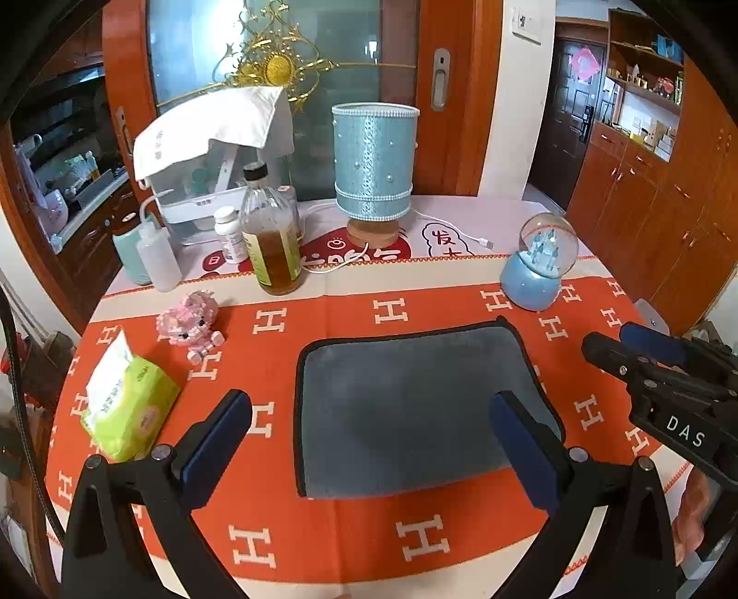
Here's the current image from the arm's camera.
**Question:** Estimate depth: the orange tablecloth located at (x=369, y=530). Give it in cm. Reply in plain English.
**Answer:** Looks like 21.6 cm.

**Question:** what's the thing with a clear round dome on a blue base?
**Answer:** it's a snow globe.

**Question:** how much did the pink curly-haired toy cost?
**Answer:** i can't tell what it cost from a photo.

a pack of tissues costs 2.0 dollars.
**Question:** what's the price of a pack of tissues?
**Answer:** a pack of tissues costs 2.0 dollars.

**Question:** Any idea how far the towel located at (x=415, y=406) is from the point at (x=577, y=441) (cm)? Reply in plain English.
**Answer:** ~22.7 cm

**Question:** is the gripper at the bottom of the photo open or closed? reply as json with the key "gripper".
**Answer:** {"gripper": "open"}

